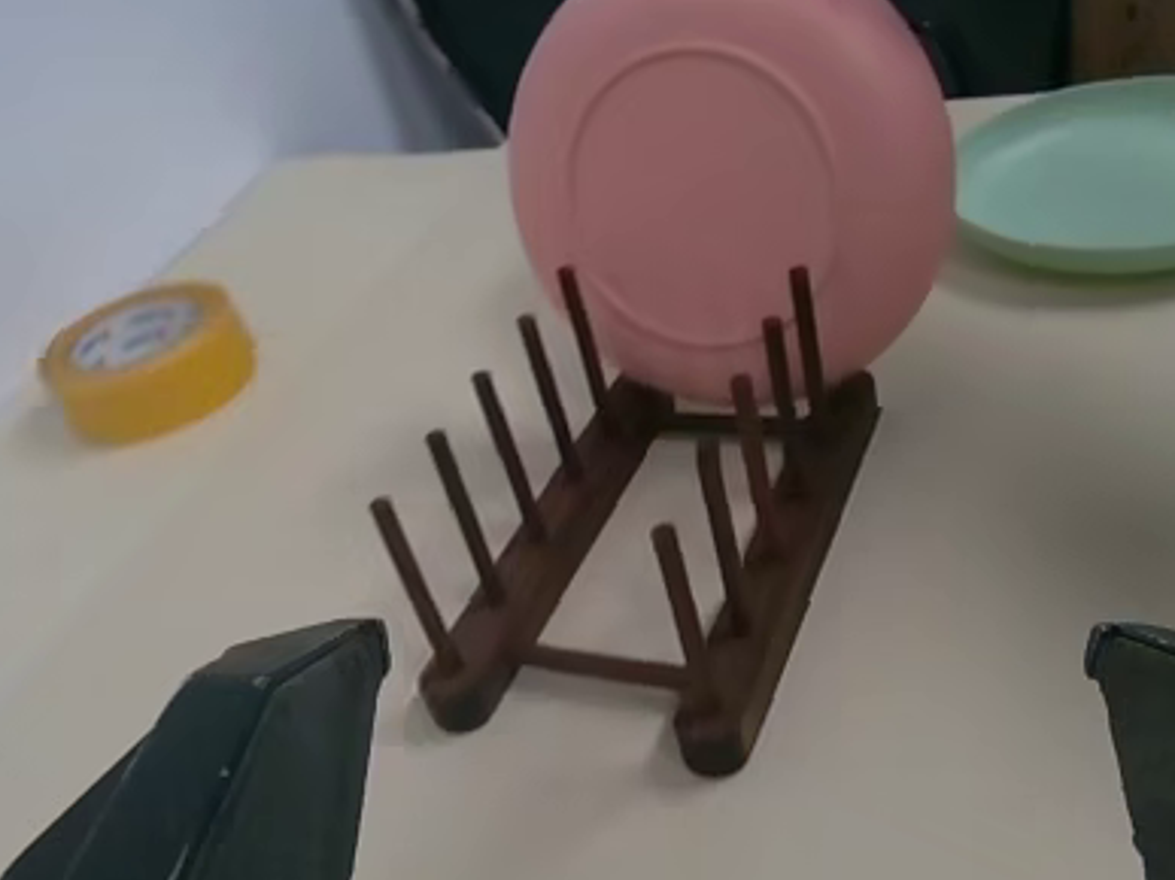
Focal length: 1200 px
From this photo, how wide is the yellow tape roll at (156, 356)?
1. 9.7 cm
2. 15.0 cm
1. 9.7 cm
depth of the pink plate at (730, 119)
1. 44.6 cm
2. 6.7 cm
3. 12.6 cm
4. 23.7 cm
1. 44.6 cm
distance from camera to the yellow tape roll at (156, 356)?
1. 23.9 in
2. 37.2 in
1. 23.9 in
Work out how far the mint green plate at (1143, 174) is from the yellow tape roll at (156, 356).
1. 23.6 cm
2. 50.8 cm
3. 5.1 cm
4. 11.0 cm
2. 50.8 cm
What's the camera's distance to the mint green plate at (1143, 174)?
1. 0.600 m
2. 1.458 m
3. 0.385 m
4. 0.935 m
1. 0.600 m
